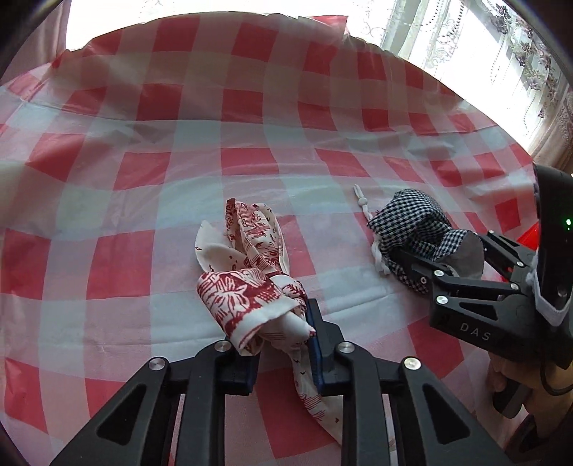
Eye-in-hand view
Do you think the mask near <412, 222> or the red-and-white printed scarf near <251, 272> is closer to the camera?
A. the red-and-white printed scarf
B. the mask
A. the red-and-white printed scarf
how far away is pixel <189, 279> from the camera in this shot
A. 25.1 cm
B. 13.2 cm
B. 13.2 cm
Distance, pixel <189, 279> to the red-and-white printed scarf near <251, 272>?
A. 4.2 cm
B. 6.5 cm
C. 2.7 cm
B. 6.5 cm
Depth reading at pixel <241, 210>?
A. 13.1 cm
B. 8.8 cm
A. 13.1 cm
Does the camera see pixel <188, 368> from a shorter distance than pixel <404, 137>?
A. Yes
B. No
A. Yes
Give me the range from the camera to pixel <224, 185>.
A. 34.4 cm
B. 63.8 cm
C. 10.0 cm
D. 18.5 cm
D. 18.5 cm
